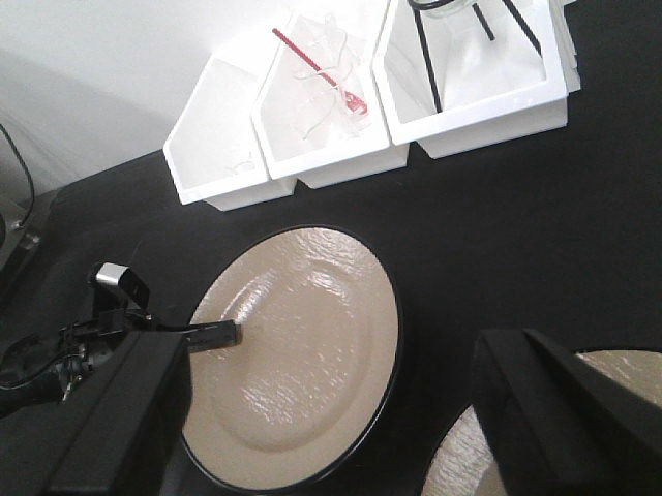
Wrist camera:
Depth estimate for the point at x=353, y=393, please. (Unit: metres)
The point at x=353, y=393 sits about 0.374 metres away.
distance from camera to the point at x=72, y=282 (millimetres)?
Roughly 850 millimetres from the viewpoint.
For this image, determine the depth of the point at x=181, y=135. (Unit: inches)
26.3 inches.
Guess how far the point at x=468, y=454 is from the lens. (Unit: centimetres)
Somewhere near 30.3 centimetres.
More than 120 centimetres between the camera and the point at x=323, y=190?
nope
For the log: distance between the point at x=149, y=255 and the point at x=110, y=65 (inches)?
The distance is about 12.7 inches.
